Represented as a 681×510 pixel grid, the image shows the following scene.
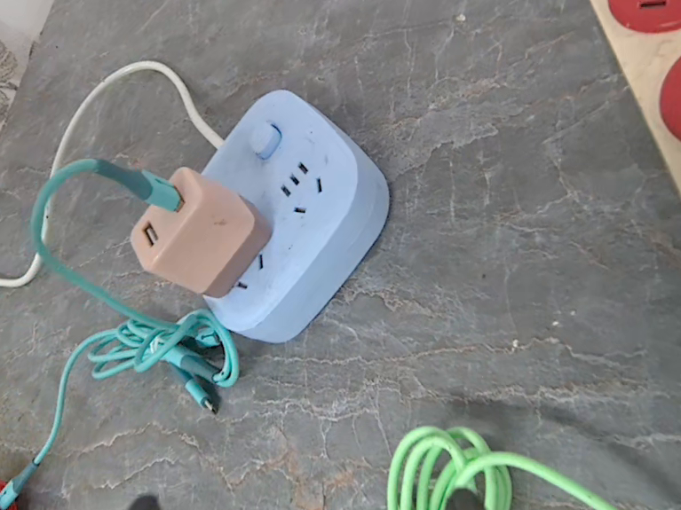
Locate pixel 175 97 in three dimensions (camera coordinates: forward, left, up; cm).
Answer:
(41.4, 11.9, 10.7)

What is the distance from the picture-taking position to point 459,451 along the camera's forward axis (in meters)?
0.207

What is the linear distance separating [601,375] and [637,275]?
0.109 ft

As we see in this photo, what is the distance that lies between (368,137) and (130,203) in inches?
7.74

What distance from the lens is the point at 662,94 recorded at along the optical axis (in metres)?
0.191

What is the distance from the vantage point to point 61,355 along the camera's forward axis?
402 mm

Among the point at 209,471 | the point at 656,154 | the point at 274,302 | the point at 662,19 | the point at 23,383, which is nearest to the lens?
the point at 662,19

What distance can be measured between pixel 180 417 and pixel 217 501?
1.91 inches

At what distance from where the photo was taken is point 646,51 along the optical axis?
0.198 metres

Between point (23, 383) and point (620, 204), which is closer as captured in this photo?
point (620, 204)

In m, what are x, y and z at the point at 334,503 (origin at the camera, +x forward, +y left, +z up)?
(0.251, 0.004, -0.091)

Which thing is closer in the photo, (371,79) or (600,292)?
(600,292)

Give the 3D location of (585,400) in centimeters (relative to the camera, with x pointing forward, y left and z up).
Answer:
(20.9, -7.9, -4.3)

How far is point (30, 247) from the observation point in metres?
0.477

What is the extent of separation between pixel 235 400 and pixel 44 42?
49.7cm

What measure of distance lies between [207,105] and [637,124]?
0.260 metres

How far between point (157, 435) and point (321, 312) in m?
0.118

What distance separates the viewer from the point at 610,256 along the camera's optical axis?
21.6cm

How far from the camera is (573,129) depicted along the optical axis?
23.7 cm

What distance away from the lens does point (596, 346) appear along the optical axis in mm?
211

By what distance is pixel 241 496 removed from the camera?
27.9 cm

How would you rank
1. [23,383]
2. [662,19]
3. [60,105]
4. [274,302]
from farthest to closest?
1. [60,105]
2. [23,383]
3. [274,302]
4. [662,19]
